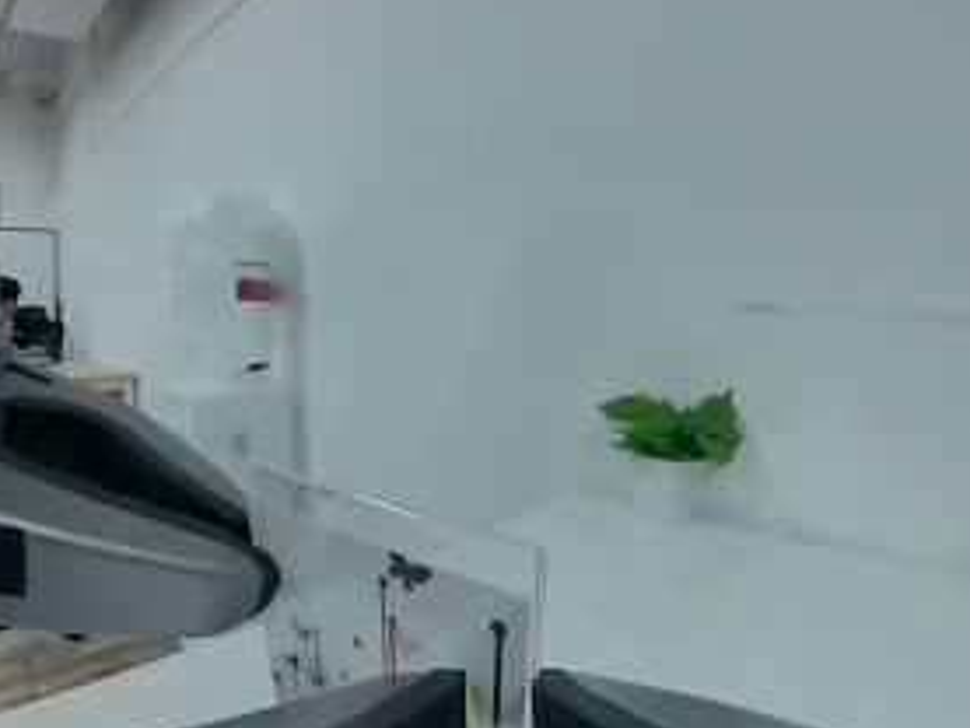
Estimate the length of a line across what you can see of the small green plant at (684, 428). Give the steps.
True size: about 16.4 cm
Opposite edges: (618, 428), (740, 428)
Size in pixels = 740 - 618 = 122 px
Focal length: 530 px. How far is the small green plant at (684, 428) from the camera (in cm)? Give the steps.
Depth = focal length * true size / size in pixels = 530 * 16.4 / 122 = 71.2 cm
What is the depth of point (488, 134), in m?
0.891
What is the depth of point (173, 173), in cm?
175.3
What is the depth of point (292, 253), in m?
1.268
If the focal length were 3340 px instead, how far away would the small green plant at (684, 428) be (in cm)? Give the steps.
Depth = focal length * true size / size in pixels = 3340 * 16.4 / 122 = 449.0 cm
